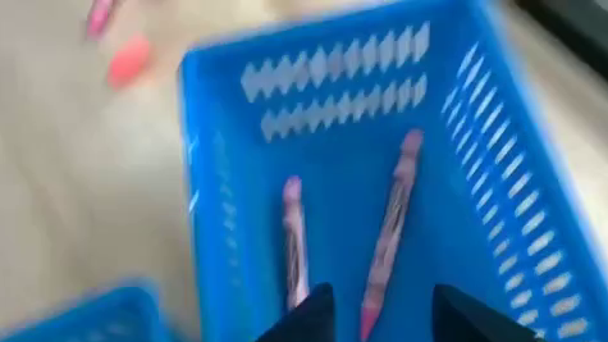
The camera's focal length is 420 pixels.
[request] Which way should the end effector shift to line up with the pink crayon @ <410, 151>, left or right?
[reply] right
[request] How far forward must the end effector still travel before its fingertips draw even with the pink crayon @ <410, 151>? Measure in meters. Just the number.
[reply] 0.093
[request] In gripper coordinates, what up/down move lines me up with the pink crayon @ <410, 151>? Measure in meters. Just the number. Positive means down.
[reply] -0.023
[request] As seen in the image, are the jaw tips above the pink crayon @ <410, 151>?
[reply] no
